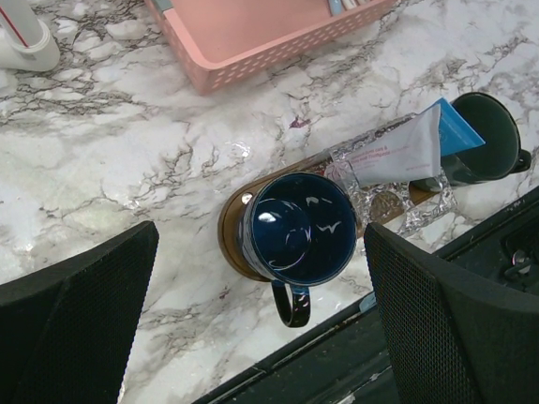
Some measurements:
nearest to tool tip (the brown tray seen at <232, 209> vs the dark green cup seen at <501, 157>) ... The brown tray.
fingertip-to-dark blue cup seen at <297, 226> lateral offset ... Right: 27 millimetres.
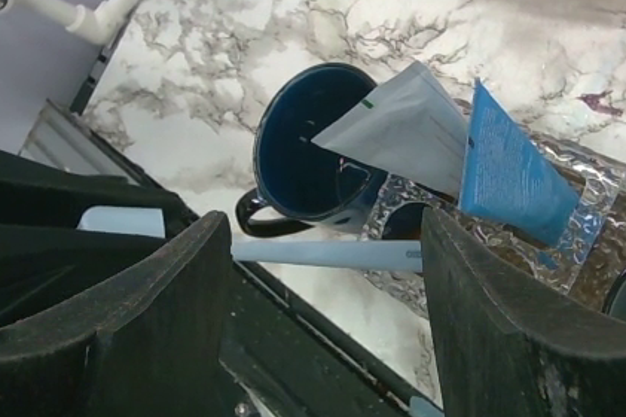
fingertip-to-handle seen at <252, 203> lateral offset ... Left: 50 millimetres.
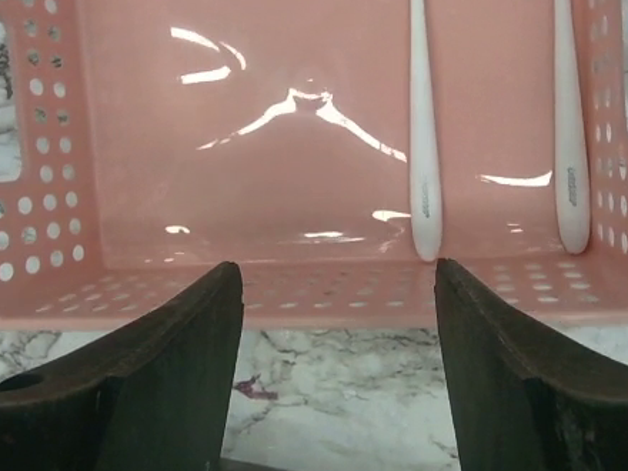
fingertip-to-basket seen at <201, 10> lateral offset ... Left: 78 millimetres.
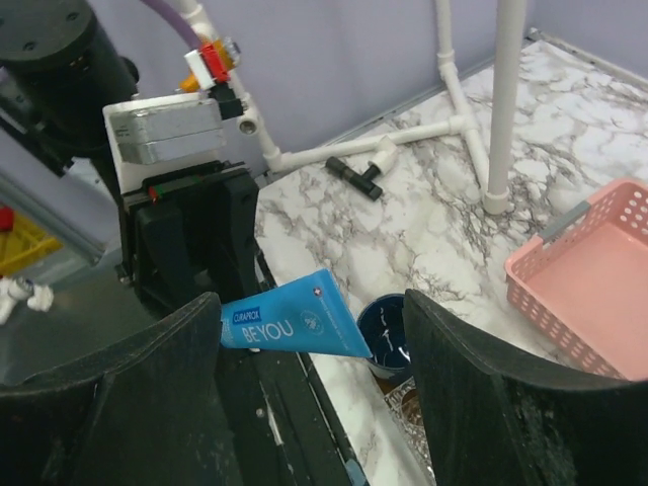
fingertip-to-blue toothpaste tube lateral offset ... Left: 6 millimetres.
